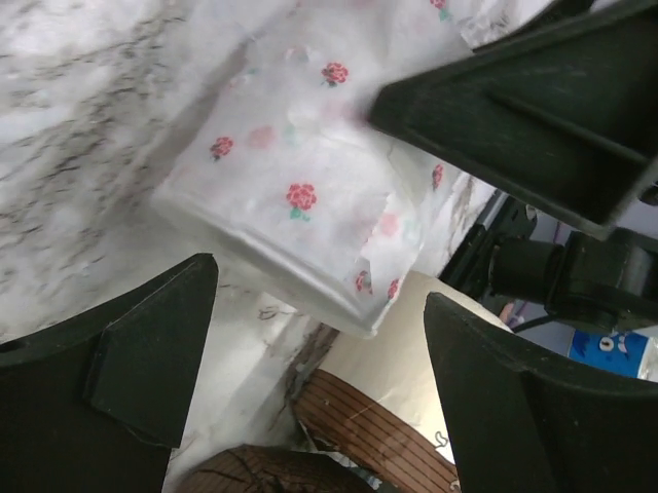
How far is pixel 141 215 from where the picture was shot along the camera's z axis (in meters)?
0.184

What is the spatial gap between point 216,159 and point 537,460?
117 millimetres

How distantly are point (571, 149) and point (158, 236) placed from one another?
172mm

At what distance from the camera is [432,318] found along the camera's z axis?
0.142 metres

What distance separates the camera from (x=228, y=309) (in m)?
0.224

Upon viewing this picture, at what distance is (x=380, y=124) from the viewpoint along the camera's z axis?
12.9 cm

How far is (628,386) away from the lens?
0.067 m

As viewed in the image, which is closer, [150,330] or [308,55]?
[150,330]

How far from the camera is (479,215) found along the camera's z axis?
0.407 meters

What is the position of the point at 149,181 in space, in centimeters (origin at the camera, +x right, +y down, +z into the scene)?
(-8.4, -3.2, 18.4)

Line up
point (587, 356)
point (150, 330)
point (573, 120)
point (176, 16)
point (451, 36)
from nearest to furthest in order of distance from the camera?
point (150, 330) < point (573, 120) < point (451, 36) < point (176, 16) < point (587, 356)

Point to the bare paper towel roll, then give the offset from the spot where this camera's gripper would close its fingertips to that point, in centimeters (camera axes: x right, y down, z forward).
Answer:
[396, 354], offset (4.2, 3.9, 7.6)

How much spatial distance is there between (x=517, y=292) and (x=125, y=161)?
1.166 ft

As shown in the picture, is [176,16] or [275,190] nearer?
[275,190]

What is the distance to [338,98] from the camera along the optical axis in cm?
13.5

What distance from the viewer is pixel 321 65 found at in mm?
136

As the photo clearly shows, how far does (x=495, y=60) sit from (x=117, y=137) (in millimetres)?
150

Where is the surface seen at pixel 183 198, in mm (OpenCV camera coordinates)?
(-47, -17, 127)
